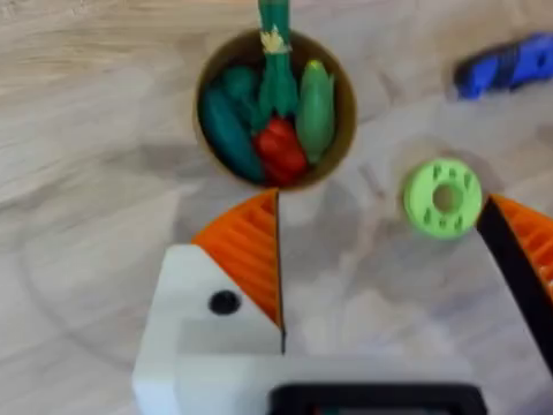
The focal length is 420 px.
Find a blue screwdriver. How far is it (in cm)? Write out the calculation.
Location: (538, 58)
Endpoints: (528, 37), (543, 81)
Span in the image = √((543 − 528)² + (81 − 37)²) = 46 px
Physical span ≈ 5.8 cm
Distance = focal length × physical span ÷ span in the image = 420 × 5.8 ÷ 46 = 53.0 cm
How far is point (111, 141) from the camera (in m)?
0.424
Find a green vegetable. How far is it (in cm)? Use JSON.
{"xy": [274, 110], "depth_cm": 39.3}
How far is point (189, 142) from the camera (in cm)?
43.9
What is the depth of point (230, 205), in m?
0.441
